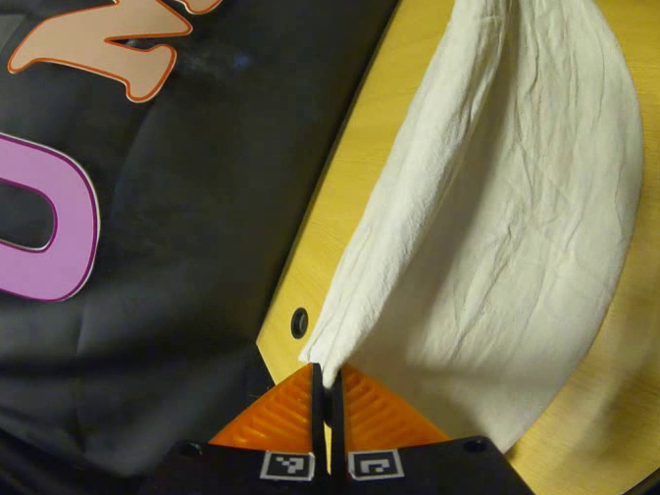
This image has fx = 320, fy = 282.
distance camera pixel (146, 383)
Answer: 460 millimeters.
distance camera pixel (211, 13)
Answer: 339 millimeters.
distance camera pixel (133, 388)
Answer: 445 millimeters.
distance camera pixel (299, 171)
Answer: 527 millimeters.
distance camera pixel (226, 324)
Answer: 546 millimeters.
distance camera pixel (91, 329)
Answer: 389 millimeters.
